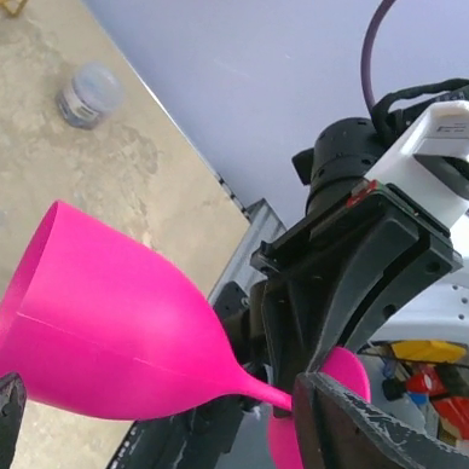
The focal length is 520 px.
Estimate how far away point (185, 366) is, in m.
0.211
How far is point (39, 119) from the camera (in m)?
0.583
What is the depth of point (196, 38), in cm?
72.3
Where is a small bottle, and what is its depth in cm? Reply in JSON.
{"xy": [91, 96], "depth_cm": 58.9}
